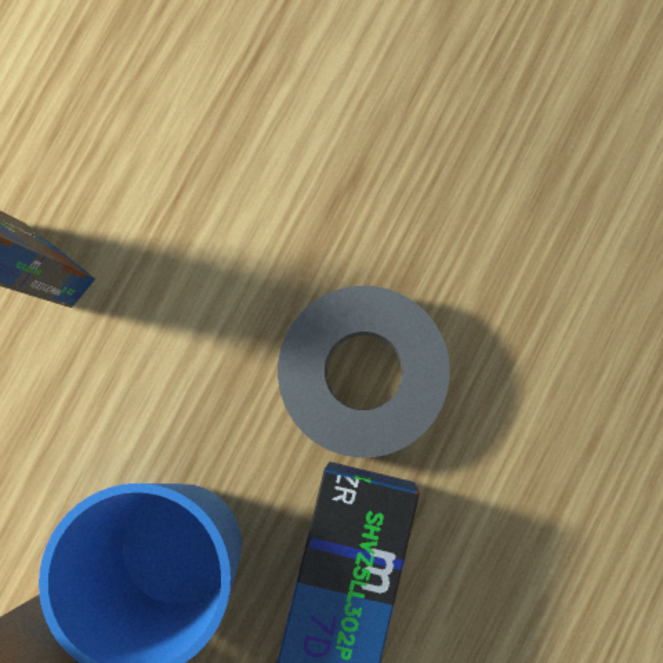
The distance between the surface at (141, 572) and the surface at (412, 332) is 0.15 meters.
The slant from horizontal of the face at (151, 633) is 84 degrees.
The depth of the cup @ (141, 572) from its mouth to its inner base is 0.06 meters.
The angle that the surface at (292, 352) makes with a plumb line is 90 degrees.
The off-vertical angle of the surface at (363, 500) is 90 degrees.
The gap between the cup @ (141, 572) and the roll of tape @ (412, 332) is 0.04 meters.
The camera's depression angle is 84 degrees.
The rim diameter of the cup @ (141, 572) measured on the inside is 0.06 meters.
